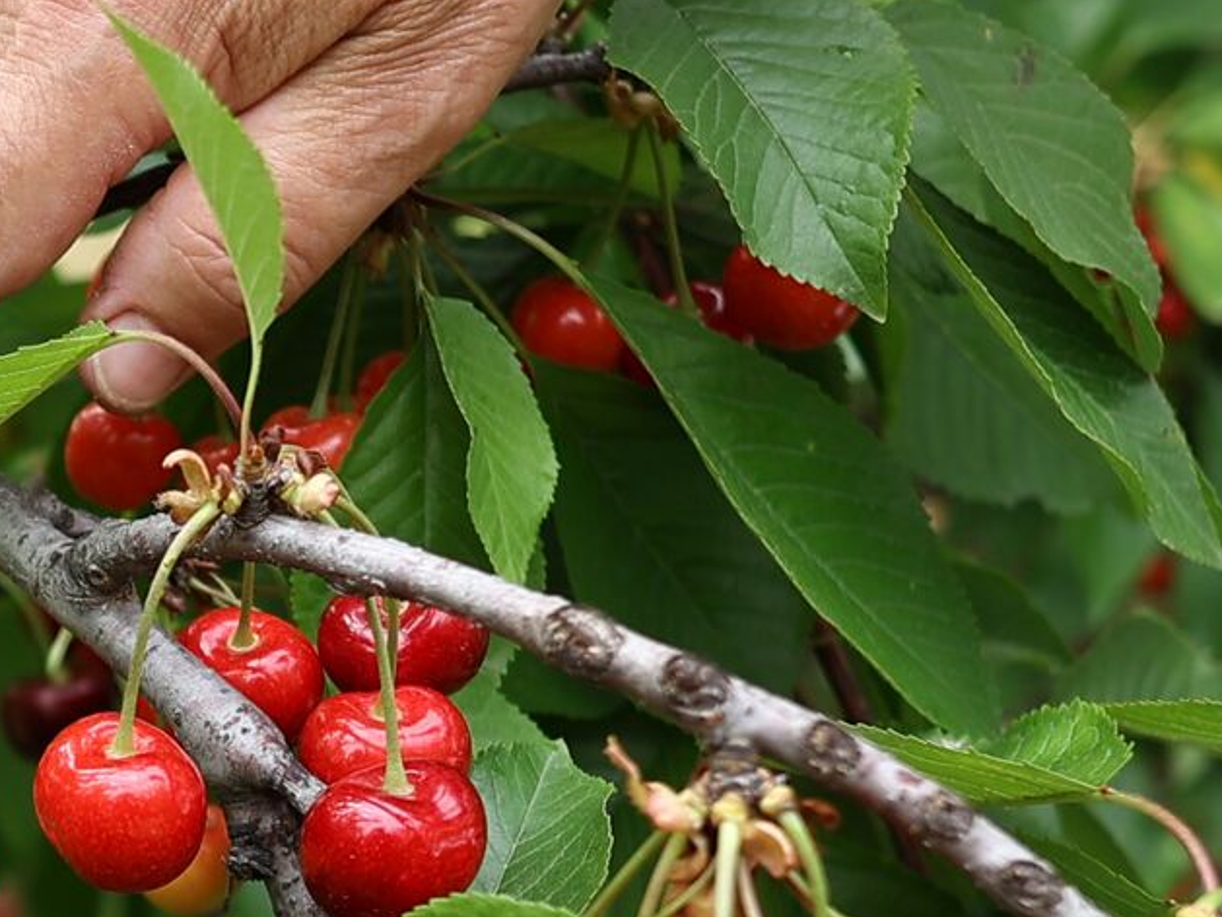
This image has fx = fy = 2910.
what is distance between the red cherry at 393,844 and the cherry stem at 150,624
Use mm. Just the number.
40
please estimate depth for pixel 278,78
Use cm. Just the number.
40.8
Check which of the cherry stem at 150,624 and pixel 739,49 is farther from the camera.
pixel 739,49
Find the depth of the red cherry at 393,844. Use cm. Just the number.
32.3
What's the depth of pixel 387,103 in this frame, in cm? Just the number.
40.4
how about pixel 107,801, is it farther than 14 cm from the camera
Yep.
